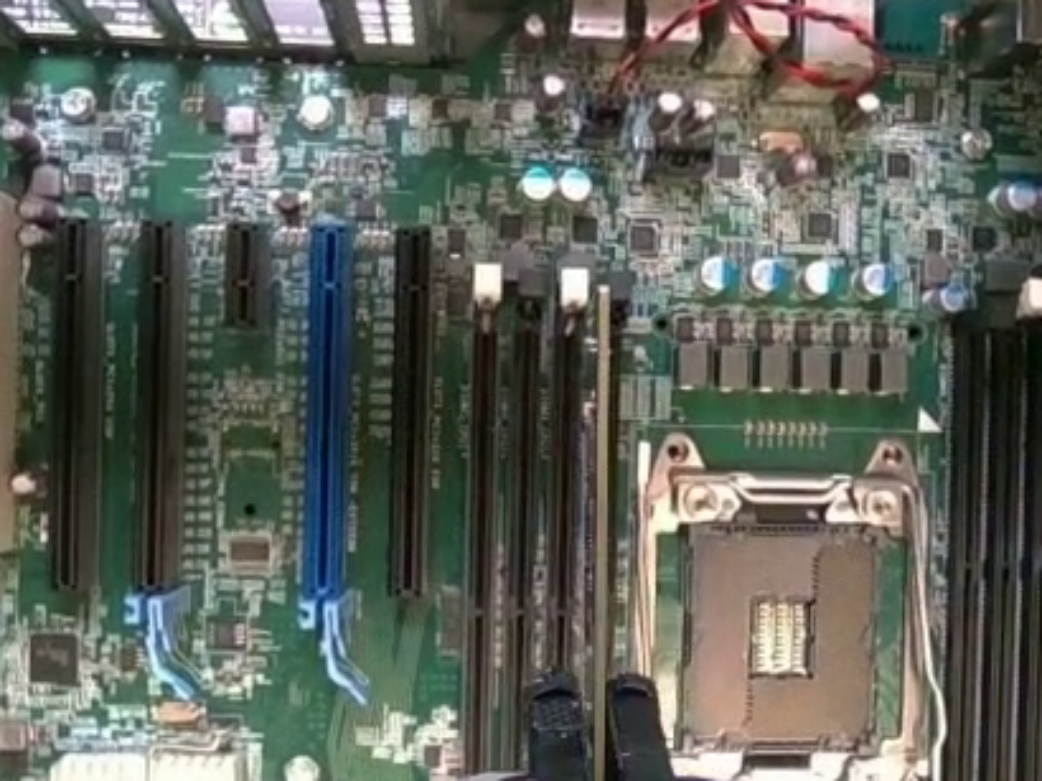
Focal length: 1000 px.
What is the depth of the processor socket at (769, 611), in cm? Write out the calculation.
True span ≈ 7.8 cm
Edge pixels: (631, 606), (928, 617)
Span in the image = √((928 - 631)² + (617 - 606)²) = 297 px
Distance = focal length · true span / span in the image = 1000 · 7.8 / 297 = 26.3 cm
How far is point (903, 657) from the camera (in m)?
0.259
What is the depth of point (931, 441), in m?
0.260
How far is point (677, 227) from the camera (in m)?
0.256
